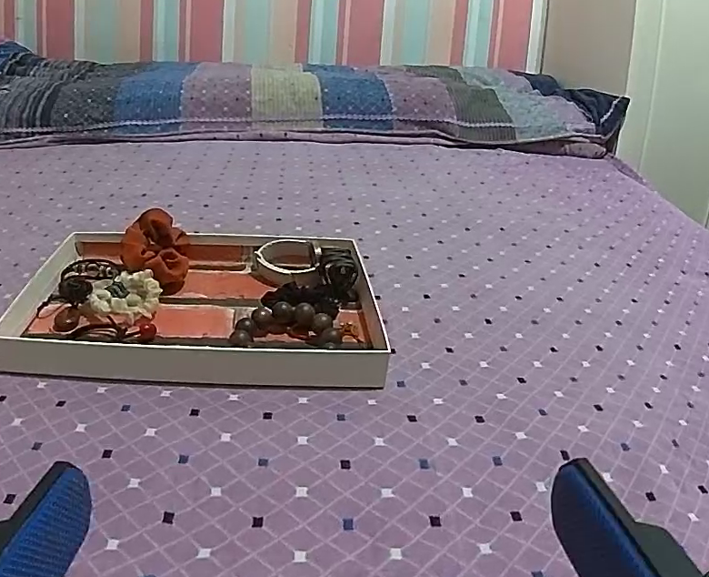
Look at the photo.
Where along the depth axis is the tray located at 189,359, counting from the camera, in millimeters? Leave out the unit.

410

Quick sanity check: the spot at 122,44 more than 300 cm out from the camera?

no

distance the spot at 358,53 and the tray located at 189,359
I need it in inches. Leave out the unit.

63.7

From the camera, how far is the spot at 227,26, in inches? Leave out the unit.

66.8

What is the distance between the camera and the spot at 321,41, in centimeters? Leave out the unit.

175.3

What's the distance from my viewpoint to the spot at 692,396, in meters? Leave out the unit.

0.446

